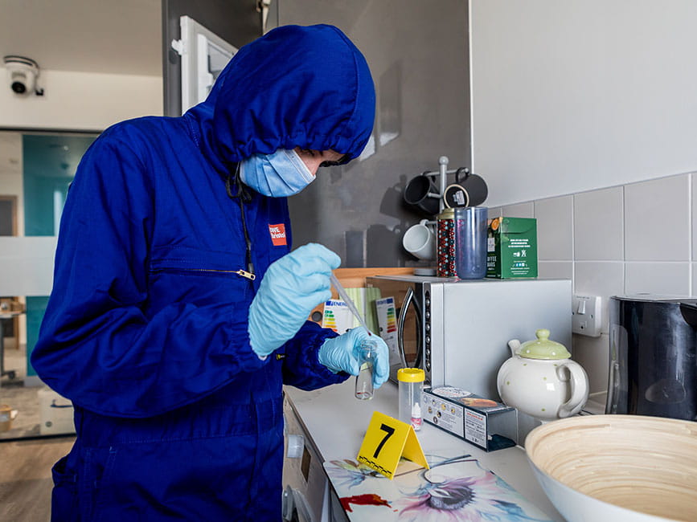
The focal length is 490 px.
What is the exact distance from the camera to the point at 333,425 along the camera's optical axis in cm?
111

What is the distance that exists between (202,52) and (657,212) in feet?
4.55

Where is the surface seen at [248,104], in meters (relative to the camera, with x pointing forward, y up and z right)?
(0.77, 0.25, -0.16)

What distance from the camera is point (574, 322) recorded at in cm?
136

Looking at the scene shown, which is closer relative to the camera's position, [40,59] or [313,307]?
[313,307]

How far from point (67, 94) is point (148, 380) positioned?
144 inches

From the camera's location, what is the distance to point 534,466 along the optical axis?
25.1 inches

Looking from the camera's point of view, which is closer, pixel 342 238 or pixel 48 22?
pixel 342 238

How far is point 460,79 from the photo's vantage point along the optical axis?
1.90 m

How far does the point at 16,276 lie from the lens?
350 centimetres

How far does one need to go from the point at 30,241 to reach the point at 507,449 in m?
3.71

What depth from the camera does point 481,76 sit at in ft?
6.02

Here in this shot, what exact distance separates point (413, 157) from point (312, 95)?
1.16m

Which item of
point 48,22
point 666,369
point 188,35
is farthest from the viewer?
point 48,22

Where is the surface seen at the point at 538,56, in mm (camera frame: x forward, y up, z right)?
(1513, 626, 580)

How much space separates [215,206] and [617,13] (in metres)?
1.11

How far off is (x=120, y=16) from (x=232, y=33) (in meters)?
1.39

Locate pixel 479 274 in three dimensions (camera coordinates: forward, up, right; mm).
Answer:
(1370, -37, 363)

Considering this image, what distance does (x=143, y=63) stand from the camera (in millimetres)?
3454

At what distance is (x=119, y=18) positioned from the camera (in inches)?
111

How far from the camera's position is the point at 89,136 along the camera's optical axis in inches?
142

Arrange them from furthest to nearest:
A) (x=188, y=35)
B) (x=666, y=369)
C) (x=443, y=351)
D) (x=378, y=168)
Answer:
(x=378, y=168) > (x=188, y=35) > (x=443, y=351) > (x=666, y=369)

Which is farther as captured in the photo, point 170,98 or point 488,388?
point 170,98
